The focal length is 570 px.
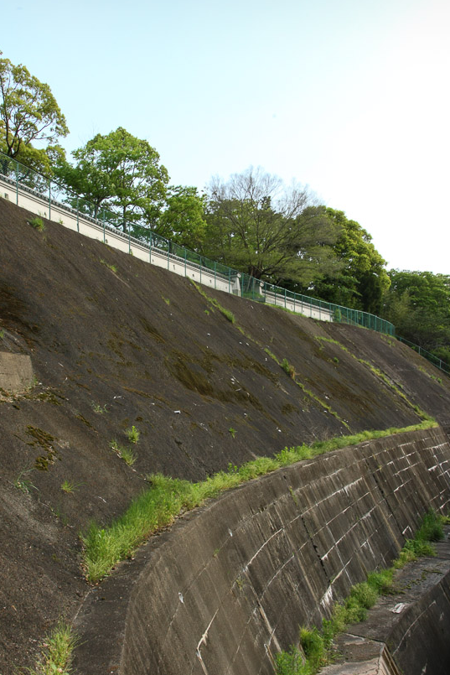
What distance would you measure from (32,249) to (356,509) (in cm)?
899

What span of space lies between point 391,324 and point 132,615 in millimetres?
41603

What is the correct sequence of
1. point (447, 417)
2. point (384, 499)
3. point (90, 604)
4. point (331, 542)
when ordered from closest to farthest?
point (90, 604)
point (331, 542)
point (384, 499)
point (447, 417)

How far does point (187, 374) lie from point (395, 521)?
7231mm

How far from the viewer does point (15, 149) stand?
3450 cm

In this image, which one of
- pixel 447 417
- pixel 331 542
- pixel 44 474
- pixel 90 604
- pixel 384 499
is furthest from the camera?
pixel 447 417

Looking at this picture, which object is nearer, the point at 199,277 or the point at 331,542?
the point at 331,542

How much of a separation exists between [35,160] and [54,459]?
33046 mm

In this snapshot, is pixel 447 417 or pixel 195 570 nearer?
pixel 195 570

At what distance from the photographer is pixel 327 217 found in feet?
127

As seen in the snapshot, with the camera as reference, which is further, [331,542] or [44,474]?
[331,542]

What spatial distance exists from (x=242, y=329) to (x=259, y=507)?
11.7 meters

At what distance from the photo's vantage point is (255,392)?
14310 millimetres

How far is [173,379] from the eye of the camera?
11.5m

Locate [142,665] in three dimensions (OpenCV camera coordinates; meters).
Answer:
(-0.56, 2.21, 3.70)

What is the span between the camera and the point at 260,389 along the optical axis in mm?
14754

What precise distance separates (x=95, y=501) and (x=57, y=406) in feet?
6.14

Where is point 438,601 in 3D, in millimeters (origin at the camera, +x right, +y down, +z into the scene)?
(4389, 5422, 11506)

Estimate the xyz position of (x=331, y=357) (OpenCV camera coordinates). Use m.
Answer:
(4.69, 0.90, 25.14)

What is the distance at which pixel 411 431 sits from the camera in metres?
21.8

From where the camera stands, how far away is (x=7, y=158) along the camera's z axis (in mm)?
15781

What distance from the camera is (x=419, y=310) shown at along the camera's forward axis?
49.2m

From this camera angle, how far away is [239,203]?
37.3m
